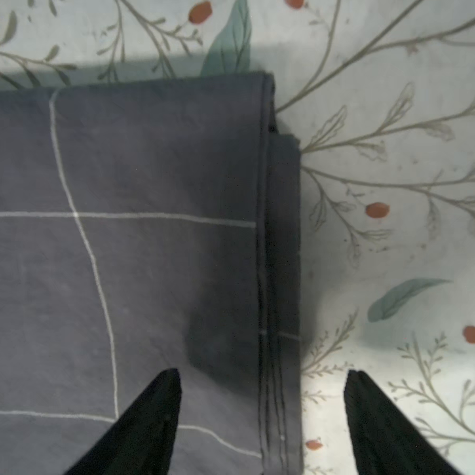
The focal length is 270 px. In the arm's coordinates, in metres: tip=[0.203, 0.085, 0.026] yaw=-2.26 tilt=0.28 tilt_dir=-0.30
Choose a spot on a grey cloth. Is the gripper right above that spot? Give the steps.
Grey cloth: at (98, 213)
Where the gripper would land: (272, 371)
Offset right in the image ≈ -0.060 m
Offset up in the image ≈ 0.057 m
Image right, in the arm's axes = (cos(yaw), sin(yaw)) = (cos(-2.26), sin(-2.26)) = (-0.636, -0.772)
Image up, in the arm's axes = (-sin(yaw), cos(yaw)) = (0.772, -0.636)
Move = offset right × image right + offset up × image up = -0.060 × (-0.636, -0.772) + 0.057 × (0.772, -0.636) = (0.082, 0.010) m
Target = tip + move = (0.203, 0.085) + (0.082, 0.010) = (0.285, 0.095) m
Length of the move = √(0.082² + 0.010²) = 0.083 m
Lined up (within 0.02 m)? 0.083 ≥ 0.02, so no
